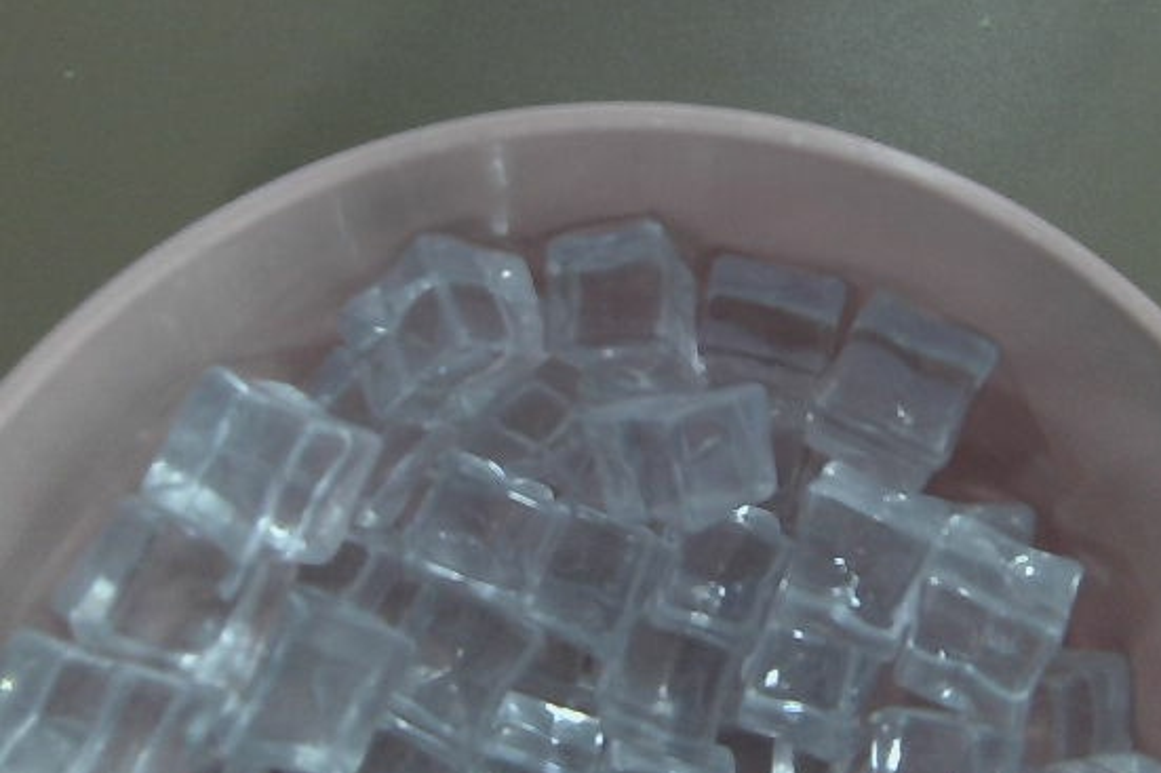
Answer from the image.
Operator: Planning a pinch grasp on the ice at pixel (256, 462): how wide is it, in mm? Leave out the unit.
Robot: 29
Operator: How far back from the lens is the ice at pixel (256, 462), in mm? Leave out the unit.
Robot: 145
